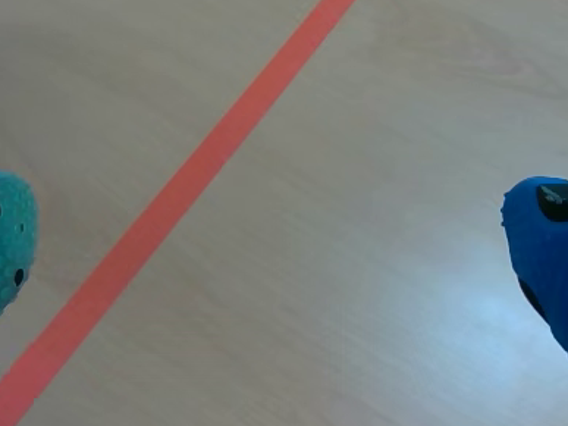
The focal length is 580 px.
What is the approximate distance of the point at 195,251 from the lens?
312 mm

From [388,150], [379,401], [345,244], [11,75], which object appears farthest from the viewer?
[11,75]

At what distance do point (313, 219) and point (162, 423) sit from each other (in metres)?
0.126

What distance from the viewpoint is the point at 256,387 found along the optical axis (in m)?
0.280

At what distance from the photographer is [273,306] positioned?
11.69 inches

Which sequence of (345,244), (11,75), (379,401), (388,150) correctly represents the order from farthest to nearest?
(11,75)
(388,150)
(345,244)
(379,401)

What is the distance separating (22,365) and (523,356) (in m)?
0.245

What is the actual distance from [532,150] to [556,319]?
26.3cm

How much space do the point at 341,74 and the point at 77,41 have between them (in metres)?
0.177

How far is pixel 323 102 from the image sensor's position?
0.352m

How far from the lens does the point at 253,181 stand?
0.330 meters

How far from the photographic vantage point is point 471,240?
306 millimetres

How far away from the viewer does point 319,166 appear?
1.089 feet

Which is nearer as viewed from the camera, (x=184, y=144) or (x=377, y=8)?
(x=184, y=144)

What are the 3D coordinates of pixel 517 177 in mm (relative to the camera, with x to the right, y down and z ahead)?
(135, -21, 322)

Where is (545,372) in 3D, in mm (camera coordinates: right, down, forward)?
(127, 77, 273)

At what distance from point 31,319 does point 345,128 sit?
0.653 ft

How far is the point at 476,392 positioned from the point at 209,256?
0.151 metres

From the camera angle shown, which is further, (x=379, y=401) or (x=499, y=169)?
(x=499, y=169)

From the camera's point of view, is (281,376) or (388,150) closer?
(281,376)

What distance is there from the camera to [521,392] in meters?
0.270

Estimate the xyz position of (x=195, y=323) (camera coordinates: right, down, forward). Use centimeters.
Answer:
(-4.4, 5.5, 29.5)

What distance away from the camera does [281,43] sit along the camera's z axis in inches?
14.78
